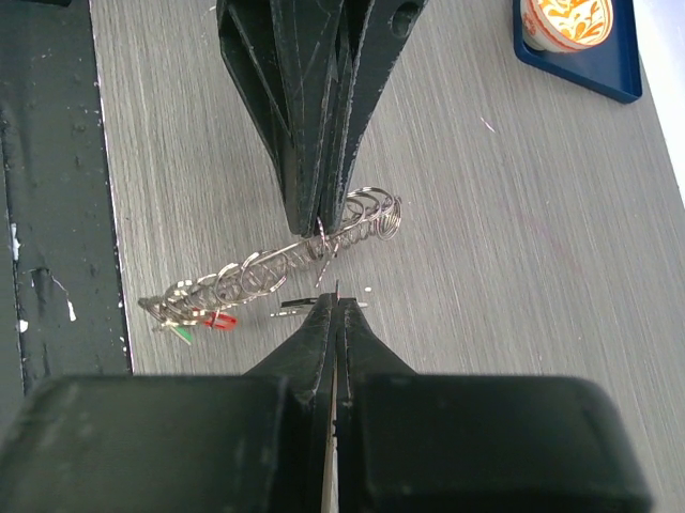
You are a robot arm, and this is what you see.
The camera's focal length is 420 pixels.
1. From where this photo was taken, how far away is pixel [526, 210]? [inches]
Depth: 18.0 in.
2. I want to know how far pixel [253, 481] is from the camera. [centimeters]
I'd say 3.2 cm.
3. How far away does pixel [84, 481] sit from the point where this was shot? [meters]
That's 0.029 m.
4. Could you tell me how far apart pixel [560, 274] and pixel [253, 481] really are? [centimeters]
About 49.2 cm, straight-line.
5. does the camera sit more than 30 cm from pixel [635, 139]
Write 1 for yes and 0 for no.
1
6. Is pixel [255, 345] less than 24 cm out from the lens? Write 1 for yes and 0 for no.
0
